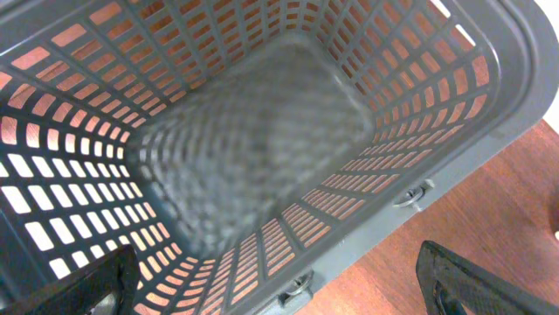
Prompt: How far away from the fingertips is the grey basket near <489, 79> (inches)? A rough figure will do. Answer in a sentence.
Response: The grey basket near <489, 79> lies roughly 10 in from the fingertips.

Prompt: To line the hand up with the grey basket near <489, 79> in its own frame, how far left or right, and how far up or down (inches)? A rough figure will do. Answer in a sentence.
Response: The sideways and vertical offset from the gripper's axis to the grey basket near <489, 79> is 7 in right and 1 in up.

